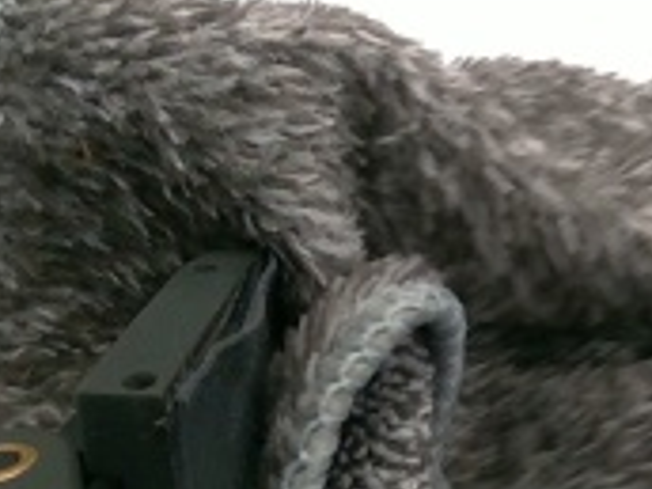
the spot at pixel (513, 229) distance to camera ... 10.4 cm.
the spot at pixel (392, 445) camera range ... 9.4 cm.
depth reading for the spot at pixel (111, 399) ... 7.2 cm.
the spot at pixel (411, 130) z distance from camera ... 10.0 cm.
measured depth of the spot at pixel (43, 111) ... 10.4 cm.
